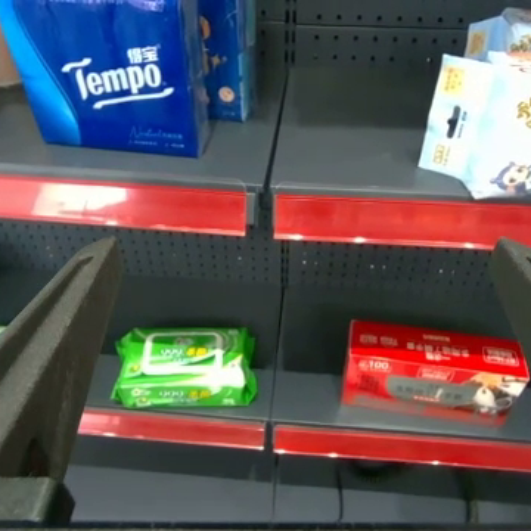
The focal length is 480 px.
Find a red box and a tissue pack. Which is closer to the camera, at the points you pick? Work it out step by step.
Red box: pixel (435, 373), depth ≈ 63.8 cm
Tissue pack: pixel (106, 52), depth ≈ 39.5 cm
Comparison: 39.5 < 63.8
Closer: tissue pack
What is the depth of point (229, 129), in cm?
50.1
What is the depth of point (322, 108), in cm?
53.9
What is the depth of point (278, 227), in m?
0.427
